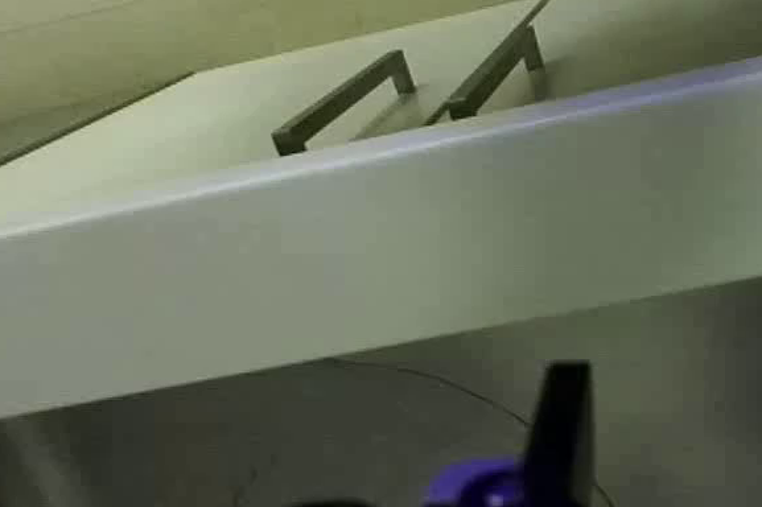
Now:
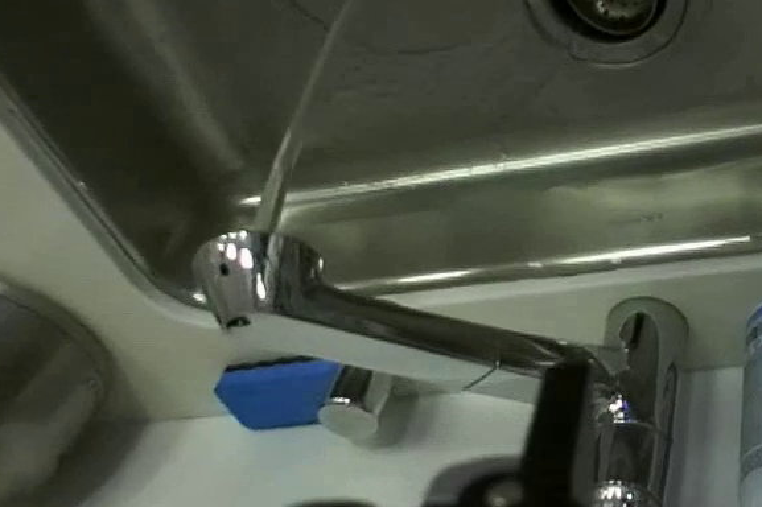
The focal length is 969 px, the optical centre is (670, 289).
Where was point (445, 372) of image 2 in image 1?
out of view
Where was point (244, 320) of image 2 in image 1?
out of view
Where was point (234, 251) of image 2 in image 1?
out of view
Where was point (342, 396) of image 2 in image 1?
out of view
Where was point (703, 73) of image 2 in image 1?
out of view
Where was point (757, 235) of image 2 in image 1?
out of view
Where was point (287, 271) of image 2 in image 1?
out of view
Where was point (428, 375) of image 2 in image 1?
out of view
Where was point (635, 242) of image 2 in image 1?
out of view
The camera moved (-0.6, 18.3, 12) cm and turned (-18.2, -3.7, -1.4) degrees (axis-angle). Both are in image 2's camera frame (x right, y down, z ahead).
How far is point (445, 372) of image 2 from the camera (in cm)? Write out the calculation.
In image 1: out of view, so can't triangulate
Depth by eye ≈ 52.8 cm
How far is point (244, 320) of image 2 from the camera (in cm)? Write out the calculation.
In image 1: out of view, so can't triangulate
Depth by eye ≈ 45.0 cm
